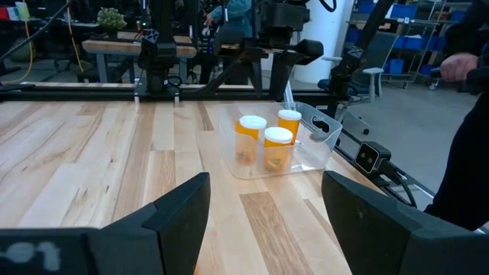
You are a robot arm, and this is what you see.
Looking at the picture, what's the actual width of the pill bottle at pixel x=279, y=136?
The pill bottle at pixel x=279, y=136: about 4.1 cm.
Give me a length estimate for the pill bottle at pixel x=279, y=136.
I'd guess 7.4 cm.
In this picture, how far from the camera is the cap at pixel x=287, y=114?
That's 43.8 cm.
